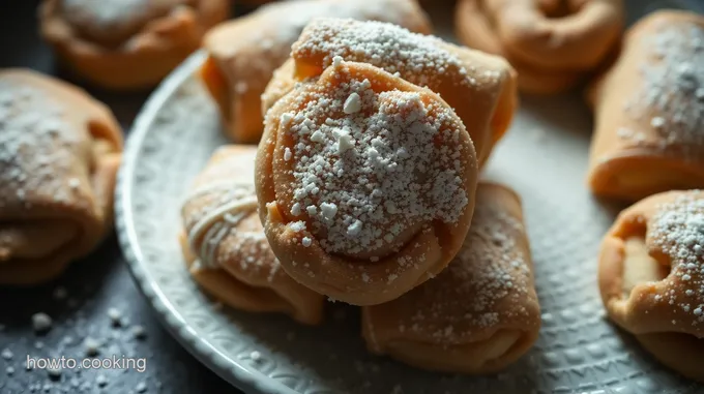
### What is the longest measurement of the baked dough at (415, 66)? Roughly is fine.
About 7 centimeters.

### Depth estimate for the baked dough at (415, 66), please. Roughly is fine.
The baked dough at (415, 66) sits about 30 centimeters away.

